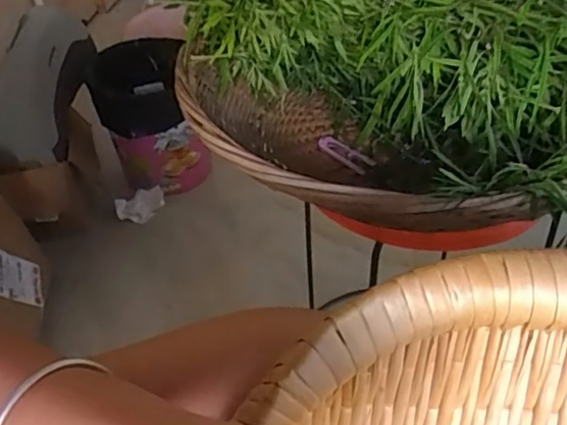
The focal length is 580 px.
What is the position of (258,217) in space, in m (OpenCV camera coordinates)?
(-0.051, 0.010, 1.207)

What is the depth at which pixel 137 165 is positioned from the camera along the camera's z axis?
122.8 cm

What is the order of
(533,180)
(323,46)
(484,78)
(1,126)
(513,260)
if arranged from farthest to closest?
(1,126) → (323,46) → (484,78) → (533,180) → (513,260)

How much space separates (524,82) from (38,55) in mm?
884

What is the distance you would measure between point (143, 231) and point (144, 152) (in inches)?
6.71

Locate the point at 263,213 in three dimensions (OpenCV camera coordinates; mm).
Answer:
(-40, 2, 1202)

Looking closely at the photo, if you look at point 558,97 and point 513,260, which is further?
point 558,97

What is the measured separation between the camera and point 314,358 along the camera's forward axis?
21.7cm

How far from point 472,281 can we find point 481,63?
34.4 centimetres

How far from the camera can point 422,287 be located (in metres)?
0.23

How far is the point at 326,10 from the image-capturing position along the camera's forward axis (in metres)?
0.59

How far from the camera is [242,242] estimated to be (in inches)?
47.84

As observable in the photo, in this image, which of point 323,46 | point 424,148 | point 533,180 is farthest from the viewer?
point 323,46

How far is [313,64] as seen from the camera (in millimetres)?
664

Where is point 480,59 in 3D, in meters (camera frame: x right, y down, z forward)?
(0.179, -0.139, 0.519)

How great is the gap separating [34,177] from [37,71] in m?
0.19

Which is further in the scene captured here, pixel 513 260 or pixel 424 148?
pixel 424 148

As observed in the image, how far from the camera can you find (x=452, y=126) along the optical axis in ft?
1.76

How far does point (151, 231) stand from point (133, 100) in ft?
0.92

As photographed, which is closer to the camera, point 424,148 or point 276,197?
point 424,148

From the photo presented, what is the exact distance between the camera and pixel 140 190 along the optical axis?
1241 millimetres

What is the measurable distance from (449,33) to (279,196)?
0.68m

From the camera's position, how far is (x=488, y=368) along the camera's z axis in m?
0.26
